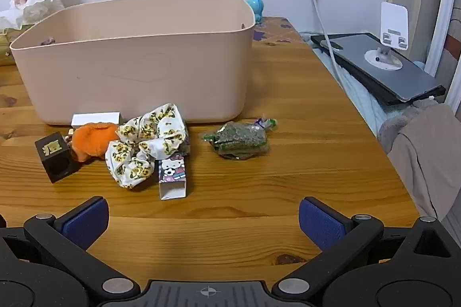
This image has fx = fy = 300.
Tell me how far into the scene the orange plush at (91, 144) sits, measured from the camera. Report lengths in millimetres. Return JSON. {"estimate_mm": 285}
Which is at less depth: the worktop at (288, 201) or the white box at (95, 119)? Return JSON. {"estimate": "worktop"}
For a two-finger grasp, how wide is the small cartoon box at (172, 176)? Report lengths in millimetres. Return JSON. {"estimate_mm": 24}
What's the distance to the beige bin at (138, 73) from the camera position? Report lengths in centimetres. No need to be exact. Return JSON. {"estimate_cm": 29}
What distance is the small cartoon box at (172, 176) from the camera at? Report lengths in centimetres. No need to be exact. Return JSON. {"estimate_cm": 25}
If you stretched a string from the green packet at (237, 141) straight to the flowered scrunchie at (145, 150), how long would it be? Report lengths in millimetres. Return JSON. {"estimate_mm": 89}
